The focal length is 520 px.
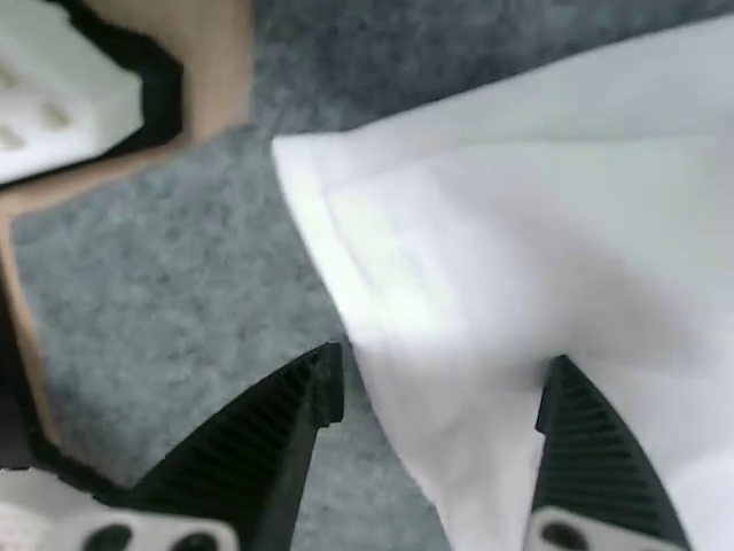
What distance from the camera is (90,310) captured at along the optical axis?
135 millimetres

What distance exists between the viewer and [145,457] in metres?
0.17

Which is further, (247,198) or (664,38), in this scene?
(247,198)

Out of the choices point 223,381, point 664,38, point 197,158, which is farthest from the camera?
point 223,381

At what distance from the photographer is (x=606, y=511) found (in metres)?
0.08

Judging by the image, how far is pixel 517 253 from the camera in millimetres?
108

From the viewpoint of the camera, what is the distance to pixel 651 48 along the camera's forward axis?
8.2 cm

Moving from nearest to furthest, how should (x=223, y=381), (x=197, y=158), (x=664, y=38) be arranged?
1. (x=664, y=38)
2. (x=197, y=158)
3. (x=223, y=381)

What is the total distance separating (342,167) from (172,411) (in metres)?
0.10

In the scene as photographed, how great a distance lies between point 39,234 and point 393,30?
0.10 m

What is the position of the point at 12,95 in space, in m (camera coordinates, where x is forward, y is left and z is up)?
(0.085, 0.061, 0.030)

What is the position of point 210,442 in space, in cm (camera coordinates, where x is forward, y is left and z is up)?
(9.4, 3.0, -3.0)

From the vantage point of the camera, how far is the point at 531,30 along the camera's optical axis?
0.270ft

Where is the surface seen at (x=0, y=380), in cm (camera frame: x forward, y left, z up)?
(15.7, 11.5, -3.2)

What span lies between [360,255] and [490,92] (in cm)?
4.3

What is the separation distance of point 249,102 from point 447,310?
61 mm

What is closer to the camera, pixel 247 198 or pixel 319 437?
pixel 247 198

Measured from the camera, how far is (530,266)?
0.361ft

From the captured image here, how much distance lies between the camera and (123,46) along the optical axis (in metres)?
0.09

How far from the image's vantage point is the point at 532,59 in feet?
0.28

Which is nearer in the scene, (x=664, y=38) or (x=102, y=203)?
(x=664, y=38)

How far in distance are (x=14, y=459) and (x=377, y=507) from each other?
13.0cm

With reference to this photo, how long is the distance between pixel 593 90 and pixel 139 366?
0.13 m
